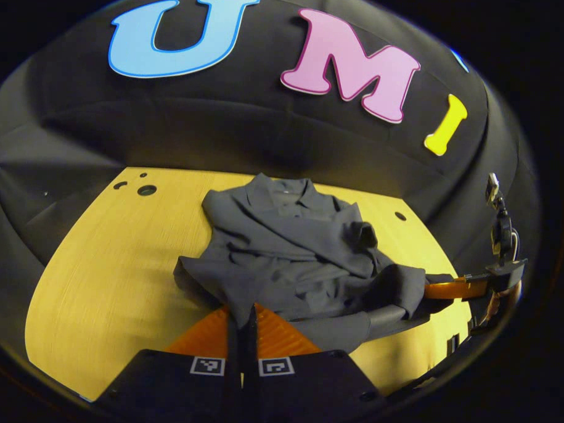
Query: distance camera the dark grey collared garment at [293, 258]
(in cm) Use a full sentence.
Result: The distance between the lens and the dark grey collared garment at [293, 258] is 31.9 centimetres.
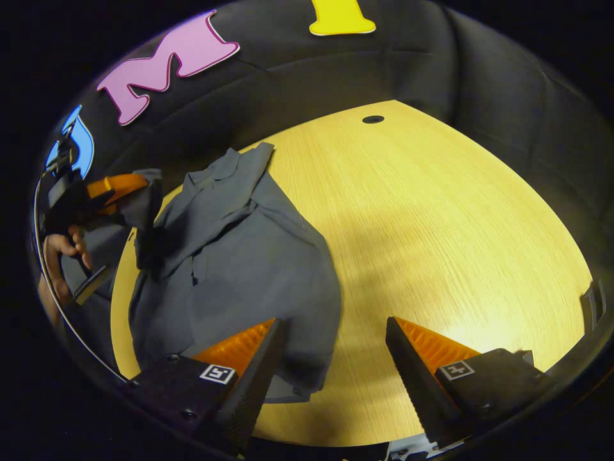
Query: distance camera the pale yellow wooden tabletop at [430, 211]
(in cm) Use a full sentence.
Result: The distance between the lens and the pale yellow wooden tabletop at [430, 211] is 21.5 centimetres.
